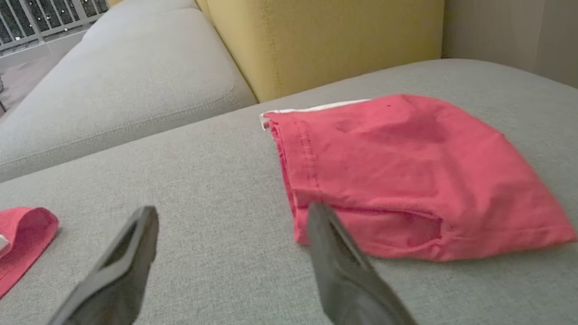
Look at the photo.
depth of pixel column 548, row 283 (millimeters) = 217
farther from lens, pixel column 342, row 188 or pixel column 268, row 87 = pixel column 268, row 87
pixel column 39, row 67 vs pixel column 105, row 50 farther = pixel column 39, row 67
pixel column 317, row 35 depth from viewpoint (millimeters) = 594
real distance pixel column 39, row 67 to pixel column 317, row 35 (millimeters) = 3307
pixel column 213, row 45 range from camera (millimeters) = 939
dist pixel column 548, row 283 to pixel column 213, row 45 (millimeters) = 870
